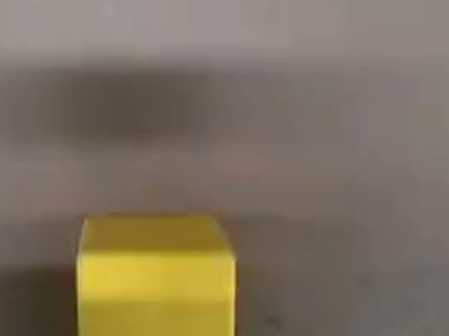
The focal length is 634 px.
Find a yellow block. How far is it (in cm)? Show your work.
Location: (157, 307)
Endpoints: (77, 308), (235, 308)
Size in the image = 235 - 77 = 158 px
Actual size ≈ 5.0 cm
Distance = focal length · actual size / size in the image = 634 · 5.0 / 158 = 20.1 cm
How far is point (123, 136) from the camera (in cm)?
23.8
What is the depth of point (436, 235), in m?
0.249
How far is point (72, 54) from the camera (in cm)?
23.3
